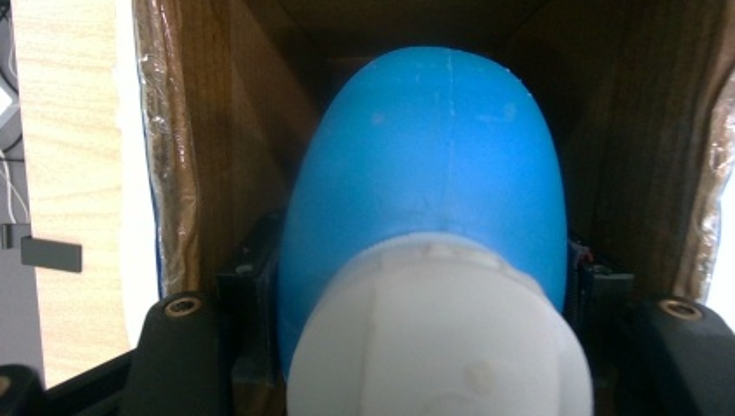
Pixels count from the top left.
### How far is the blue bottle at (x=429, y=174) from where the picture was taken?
about 2.7 inches

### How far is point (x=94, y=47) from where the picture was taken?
about 9.7 inches

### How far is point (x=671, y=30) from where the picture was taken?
about 2.9 inches

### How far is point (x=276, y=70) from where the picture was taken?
about 4.1 inches

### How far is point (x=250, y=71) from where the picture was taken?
about 3.4 inches

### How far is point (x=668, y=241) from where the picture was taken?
about 2.5 inches

